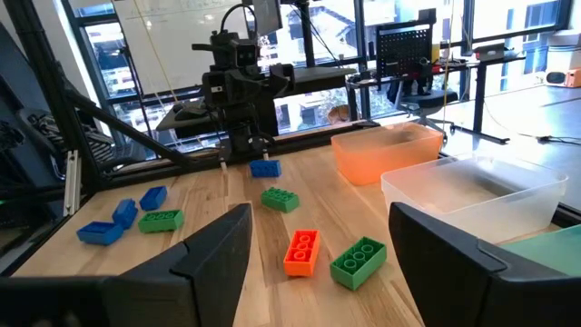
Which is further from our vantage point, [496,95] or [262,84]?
[496,95]

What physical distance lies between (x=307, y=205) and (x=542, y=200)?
311 millimetres

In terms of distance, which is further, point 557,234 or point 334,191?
point 334,191

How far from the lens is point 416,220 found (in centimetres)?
8.7

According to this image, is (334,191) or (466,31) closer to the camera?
(334,191)

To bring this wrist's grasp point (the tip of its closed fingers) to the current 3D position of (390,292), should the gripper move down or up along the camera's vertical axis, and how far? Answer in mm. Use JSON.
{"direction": "down", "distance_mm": 116}

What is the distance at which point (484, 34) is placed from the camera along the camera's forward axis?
329.4 cm

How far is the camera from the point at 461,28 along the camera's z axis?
10.303 ft

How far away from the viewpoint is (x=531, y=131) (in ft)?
8.80

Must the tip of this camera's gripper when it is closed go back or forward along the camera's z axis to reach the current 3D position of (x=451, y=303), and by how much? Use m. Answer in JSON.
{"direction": "back", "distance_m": 0.039}

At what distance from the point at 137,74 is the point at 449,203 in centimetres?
312.0

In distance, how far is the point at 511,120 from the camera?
3049 millimetres

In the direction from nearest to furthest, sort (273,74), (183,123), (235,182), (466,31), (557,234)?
(557,234) → (273,74) → (235,182) → (183,123) → (466,31)

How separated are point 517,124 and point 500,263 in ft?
11.86

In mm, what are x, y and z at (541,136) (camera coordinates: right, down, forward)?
(2188, -245, 2585)

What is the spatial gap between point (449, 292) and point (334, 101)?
3037 mm

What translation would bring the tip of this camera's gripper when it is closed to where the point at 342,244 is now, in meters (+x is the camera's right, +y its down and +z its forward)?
(0.052, 0.088, 0.280)

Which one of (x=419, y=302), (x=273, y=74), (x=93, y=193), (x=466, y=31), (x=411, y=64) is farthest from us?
(x=466, y=31)

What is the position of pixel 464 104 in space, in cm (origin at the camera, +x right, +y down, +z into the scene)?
(183.5, -65.4, 317.0)

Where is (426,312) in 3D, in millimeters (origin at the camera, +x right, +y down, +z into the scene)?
(37, 41, 82)

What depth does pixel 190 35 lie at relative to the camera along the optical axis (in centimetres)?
279.6

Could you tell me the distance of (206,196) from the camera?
59.2 cm

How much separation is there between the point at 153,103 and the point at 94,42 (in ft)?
2.49

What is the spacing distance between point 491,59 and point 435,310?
2.59 metres

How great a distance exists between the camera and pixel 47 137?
1683mm

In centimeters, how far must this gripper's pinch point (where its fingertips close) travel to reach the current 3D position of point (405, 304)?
23.8

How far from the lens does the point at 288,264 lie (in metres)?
0.34
